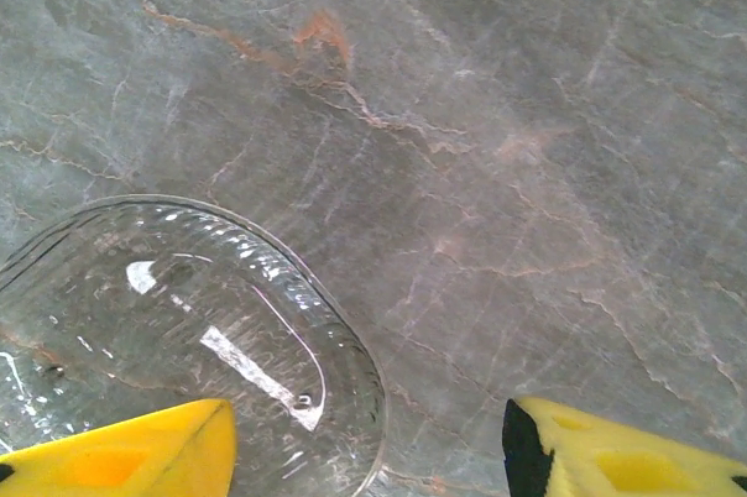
Operator: How far must you still advance to be level with the plate near <178, 318>?
Robot: About 7.5cm along the axis.
Operator: How far must I translate sideways so my jaws align with the plate near <178, 318>?
Robot: Looks like 6.7cm to the left.
